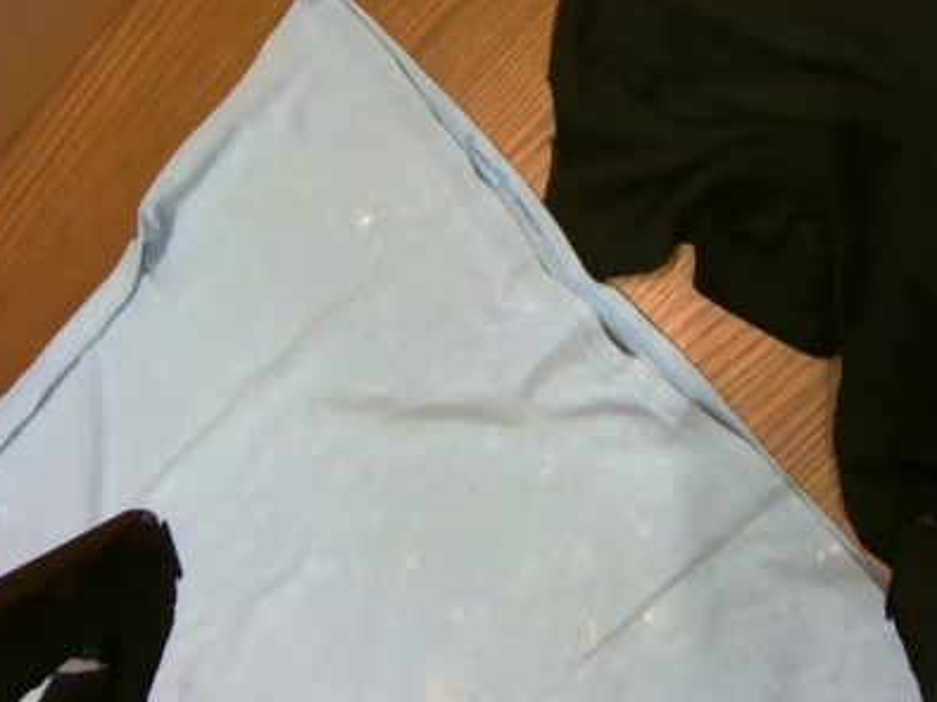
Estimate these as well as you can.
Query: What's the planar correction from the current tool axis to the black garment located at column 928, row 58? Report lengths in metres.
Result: right: 0.180 m, then up: 0.013 m
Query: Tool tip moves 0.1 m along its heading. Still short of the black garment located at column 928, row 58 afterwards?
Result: yep
